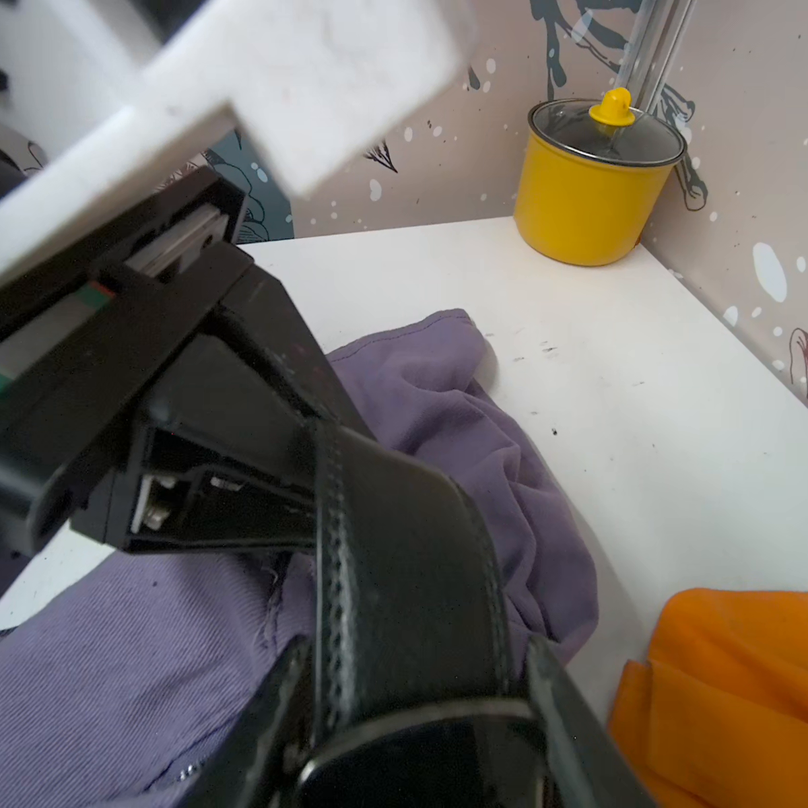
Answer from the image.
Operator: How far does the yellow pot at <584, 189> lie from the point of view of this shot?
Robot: I'd estimate 18.9 in.
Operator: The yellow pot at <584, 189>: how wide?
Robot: I'd say 6.3 in.
